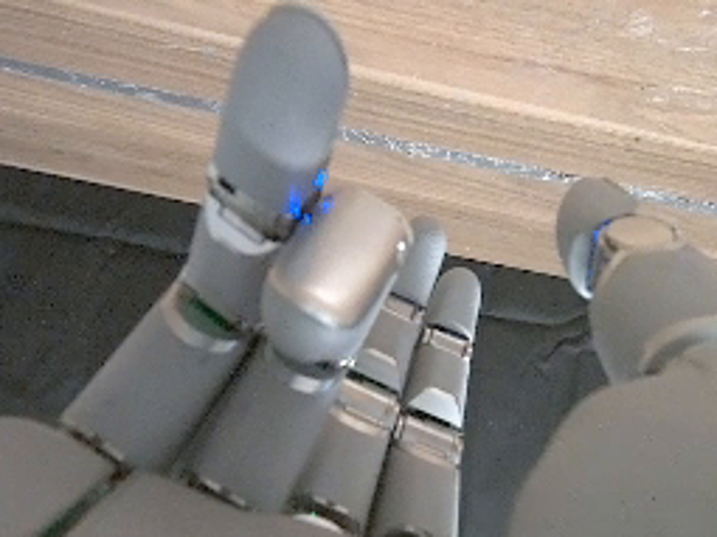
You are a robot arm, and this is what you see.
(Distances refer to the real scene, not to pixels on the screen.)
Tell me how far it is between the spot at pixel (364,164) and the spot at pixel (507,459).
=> Close to 34.0 centimetres.
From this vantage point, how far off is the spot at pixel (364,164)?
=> 45.3 centimetres or so.
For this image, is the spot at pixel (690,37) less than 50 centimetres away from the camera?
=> Yes
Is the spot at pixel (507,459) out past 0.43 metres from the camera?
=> Yes
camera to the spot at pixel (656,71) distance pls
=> Around 28.0 centimetres.
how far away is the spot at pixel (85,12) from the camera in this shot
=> It's 32.8 centimetres away.
